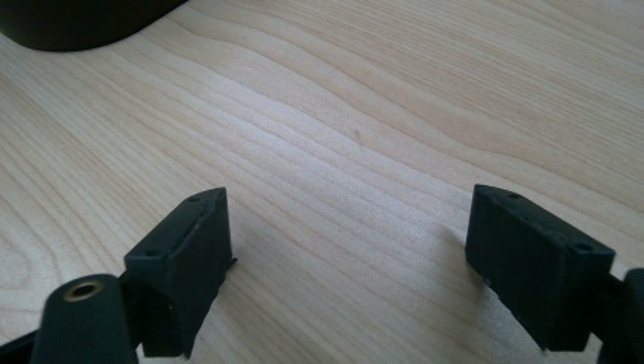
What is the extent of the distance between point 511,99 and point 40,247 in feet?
0.59

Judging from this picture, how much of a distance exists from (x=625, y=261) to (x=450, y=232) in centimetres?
5.5

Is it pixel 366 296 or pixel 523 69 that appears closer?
pixel 366 296

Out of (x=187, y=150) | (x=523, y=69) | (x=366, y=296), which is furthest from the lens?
(x=523, y=69)

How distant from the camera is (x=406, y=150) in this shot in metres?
0.12

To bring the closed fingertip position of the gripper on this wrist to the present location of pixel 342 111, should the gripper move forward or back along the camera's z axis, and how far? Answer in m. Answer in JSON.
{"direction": "forward", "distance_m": 0.020}

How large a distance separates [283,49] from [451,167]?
0.299 ft

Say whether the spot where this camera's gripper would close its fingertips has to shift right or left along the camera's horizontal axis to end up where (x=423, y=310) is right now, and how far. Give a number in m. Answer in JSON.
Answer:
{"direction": "right", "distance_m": 0.021}

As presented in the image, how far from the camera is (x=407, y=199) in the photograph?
11.4 cm

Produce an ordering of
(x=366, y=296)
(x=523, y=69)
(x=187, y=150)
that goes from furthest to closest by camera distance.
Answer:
1. (x=523, y=69)
2. (x=187, y=150)
3. (x=366, y=296)

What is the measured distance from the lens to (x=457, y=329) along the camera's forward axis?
0.308ft

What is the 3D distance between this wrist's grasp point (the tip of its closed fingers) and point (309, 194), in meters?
0.01

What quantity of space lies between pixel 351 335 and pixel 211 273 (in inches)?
1.73

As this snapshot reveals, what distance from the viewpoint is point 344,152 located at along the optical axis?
0.404 ft

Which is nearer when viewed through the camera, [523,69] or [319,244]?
[319,244]

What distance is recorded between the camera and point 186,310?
6.3cm

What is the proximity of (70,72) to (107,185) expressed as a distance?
2.59 inches

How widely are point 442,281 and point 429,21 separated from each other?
0.414ft

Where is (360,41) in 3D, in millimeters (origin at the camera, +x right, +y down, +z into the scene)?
(18, -65, 154)

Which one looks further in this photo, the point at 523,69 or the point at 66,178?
the point at 523,69

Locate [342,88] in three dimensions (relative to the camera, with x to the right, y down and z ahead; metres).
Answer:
(0.009, -0.039, 0.139)

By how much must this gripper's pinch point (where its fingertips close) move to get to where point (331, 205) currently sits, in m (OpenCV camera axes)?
(-0.005, 0.002, 0.000)

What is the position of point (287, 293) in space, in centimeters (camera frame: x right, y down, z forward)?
(-1.0, 3.4, 9.9)

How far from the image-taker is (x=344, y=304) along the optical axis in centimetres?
9.7

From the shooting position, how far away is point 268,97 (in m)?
0.14

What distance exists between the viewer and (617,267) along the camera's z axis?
103mm

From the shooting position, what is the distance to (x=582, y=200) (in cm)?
11.4
